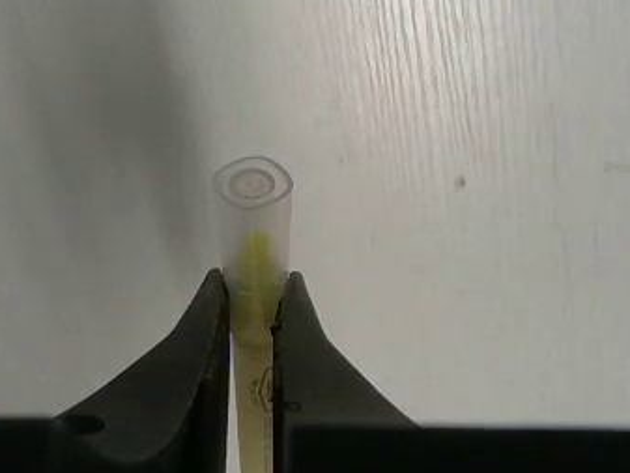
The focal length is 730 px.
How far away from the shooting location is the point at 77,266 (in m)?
0.320

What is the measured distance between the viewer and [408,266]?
1.080 feet

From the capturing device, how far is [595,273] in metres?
0.336

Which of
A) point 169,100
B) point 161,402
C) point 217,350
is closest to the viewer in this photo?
point 161,402

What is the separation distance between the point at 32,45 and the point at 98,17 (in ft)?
0.095

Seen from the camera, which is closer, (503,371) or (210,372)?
(210,372)

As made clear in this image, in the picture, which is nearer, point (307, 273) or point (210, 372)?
point (210, 372)

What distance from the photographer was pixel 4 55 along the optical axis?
0.930ft

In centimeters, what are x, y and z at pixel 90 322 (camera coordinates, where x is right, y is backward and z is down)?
(-10.2, -33.1, 3.9)

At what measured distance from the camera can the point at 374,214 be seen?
31.9 centimetres

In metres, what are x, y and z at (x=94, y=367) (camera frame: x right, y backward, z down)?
(-0.103, -0.340, 0.061)

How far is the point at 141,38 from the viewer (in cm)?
28.4

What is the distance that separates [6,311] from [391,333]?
175 millimetres

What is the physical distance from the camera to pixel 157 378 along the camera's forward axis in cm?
9.2

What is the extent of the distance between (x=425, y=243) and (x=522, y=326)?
0.209ft

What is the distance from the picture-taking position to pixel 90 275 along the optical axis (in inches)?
12.69

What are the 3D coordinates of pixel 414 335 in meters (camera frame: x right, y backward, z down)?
(0.045, -0.343, 0.045)

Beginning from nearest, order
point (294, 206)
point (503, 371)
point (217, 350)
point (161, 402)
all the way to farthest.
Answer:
point (161, 402)
point (217, 350)
point (294, 206)
point (503, 371)

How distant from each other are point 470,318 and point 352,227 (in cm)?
7.2

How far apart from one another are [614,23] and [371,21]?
3.86 inches

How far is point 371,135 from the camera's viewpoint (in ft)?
1.001

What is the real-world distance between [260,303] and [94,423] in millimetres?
66

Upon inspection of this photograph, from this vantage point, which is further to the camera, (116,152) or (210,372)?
(116,152)
